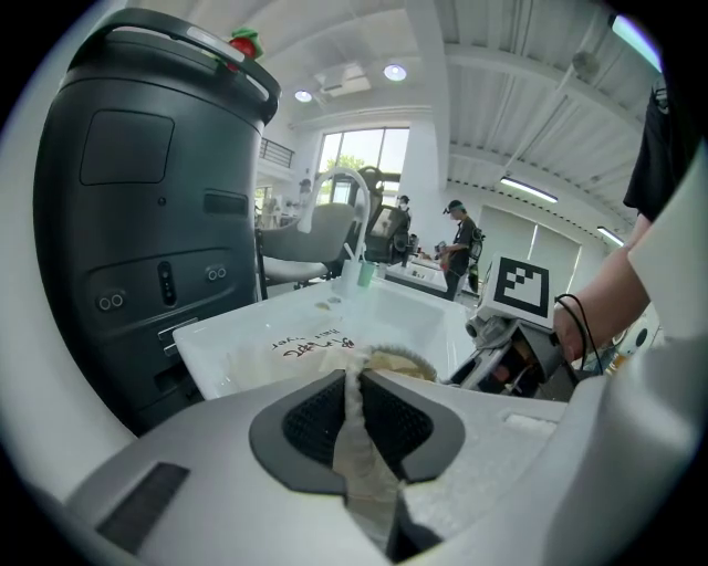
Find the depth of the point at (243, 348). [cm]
It's about 22.5 centimetres away.
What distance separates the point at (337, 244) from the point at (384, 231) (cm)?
About 115.9 centimetres, straight-line.
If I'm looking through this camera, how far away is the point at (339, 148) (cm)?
Looks like 494.2 centimetres.
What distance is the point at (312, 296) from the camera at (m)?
Roughly 0.453 metres.
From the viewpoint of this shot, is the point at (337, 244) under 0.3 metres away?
No.
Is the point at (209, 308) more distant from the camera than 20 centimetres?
Yes.
